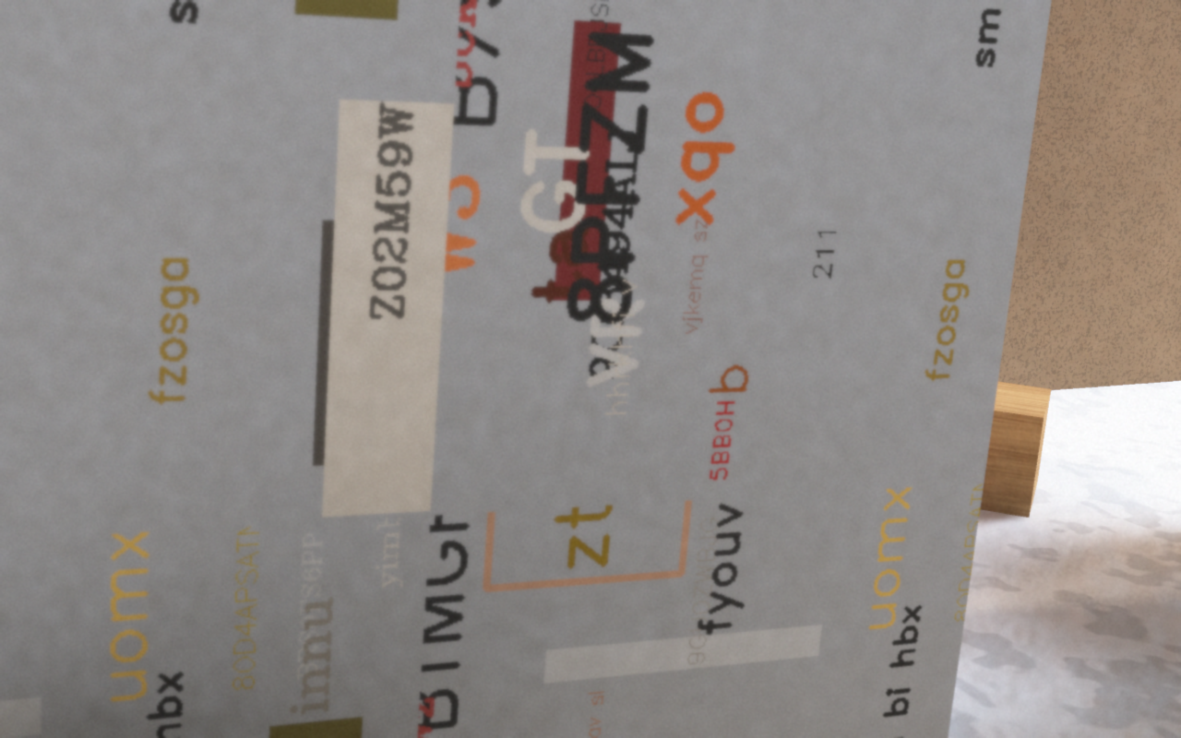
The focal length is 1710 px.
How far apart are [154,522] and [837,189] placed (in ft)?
0.259

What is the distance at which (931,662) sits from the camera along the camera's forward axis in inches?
8.13

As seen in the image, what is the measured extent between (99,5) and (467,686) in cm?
7.9

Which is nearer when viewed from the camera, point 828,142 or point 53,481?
point 53,481

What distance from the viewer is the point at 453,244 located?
169 millimetres

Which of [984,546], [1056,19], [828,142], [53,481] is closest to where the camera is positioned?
[53,481]

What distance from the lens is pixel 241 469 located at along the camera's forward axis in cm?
16.7

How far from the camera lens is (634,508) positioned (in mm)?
185

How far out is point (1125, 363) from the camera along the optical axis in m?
0.431

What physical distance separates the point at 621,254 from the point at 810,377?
2.8 centimetres

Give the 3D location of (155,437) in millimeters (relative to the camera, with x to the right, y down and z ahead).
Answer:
(-41, 7, 163)

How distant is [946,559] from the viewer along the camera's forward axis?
20.3cm

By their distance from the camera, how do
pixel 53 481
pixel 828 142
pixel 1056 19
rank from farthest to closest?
pixel 1056 19, pixel 828 142, pixel 53 481

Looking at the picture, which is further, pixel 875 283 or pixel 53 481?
pixel 875 283

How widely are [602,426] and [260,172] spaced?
0.149ft

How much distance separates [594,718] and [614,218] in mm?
56

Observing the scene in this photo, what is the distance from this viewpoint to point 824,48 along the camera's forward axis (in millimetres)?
180

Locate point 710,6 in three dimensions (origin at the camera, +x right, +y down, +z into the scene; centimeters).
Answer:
(1.2, -3.7, 17.4)

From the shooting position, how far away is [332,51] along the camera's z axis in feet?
0.525

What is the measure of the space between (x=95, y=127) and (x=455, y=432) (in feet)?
0.153

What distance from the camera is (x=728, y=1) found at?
17.4 cm

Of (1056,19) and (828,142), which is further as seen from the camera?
(1056,19)

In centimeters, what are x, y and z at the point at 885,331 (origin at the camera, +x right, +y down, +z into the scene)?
(3.3, -0.4, 19.2)
